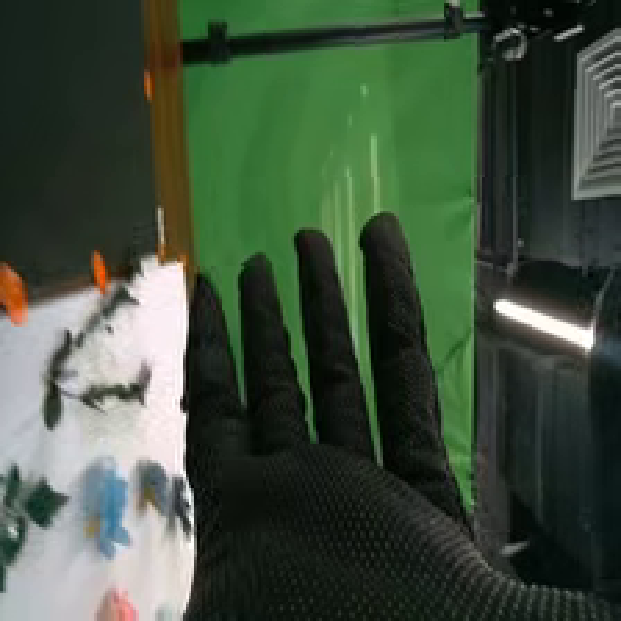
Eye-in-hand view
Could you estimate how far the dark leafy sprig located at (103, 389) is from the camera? 26.0 centimeters
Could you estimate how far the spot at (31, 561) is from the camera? 18.6 centimeters
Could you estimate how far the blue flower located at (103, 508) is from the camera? 25.3 centimeters
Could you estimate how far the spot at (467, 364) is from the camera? 157.8 centimeters
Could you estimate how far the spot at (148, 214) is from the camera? 35.5 centimeters
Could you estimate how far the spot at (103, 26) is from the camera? 28.5 centimeters
